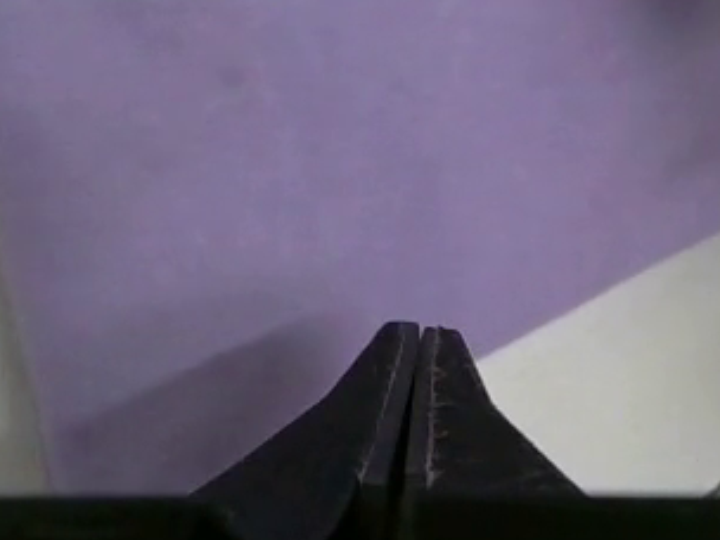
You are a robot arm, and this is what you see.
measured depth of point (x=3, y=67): 136 millimetres.
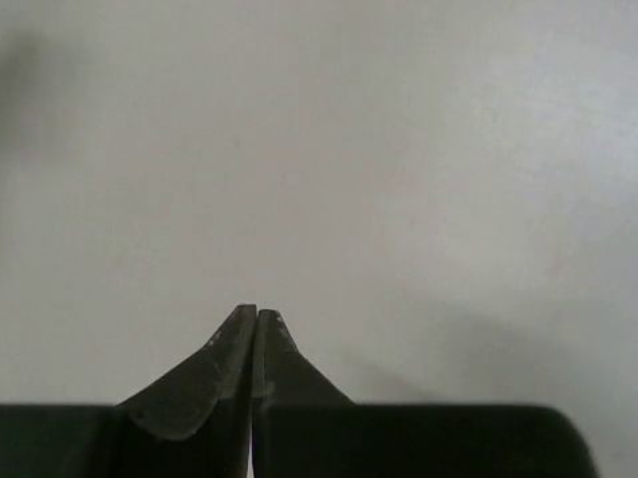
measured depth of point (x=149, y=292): 323 millimetres.
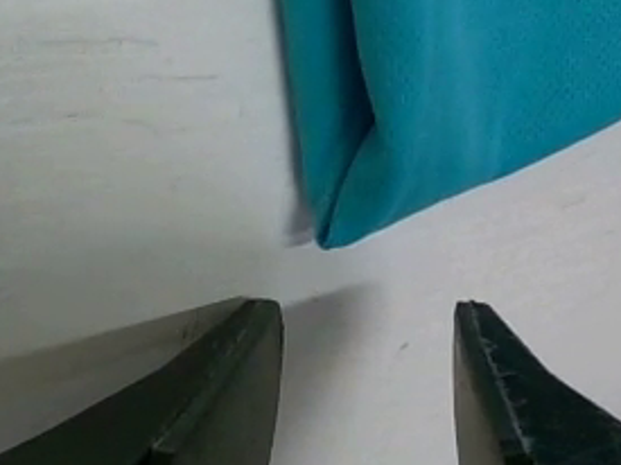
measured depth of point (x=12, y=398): 128 millimetres.
